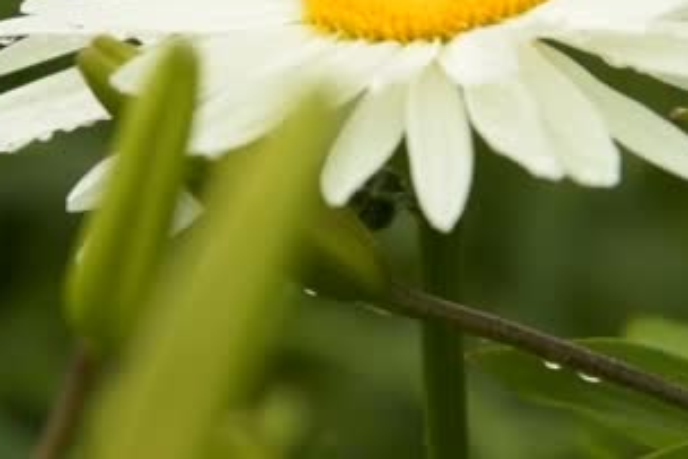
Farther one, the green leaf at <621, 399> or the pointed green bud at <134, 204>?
the green leaf
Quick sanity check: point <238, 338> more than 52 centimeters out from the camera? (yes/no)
no
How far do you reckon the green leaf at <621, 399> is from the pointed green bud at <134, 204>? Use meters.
0.105 meters
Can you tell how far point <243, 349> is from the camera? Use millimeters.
221 millimeters
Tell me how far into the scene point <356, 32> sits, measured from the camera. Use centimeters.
34.6 centimeters
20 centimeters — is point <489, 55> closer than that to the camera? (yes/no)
no
